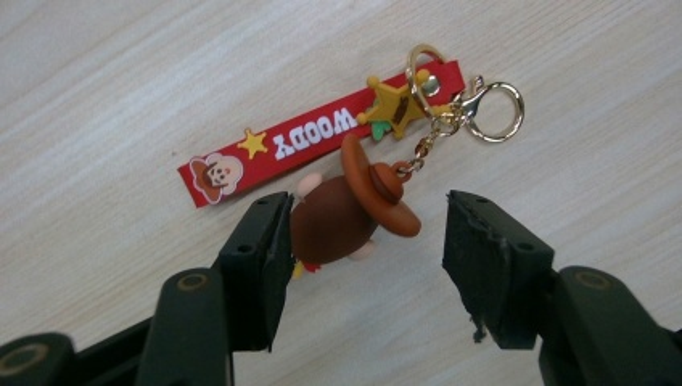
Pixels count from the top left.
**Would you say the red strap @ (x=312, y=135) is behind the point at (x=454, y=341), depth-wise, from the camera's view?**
no

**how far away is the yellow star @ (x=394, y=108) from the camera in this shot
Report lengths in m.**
approximately 0.121m

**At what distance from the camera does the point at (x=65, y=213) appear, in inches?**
approximately 5.3in

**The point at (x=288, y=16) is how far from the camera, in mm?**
approximately 126mm

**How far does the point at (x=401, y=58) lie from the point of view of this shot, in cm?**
approximately 13.1cm

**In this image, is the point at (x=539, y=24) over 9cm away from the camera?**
yes

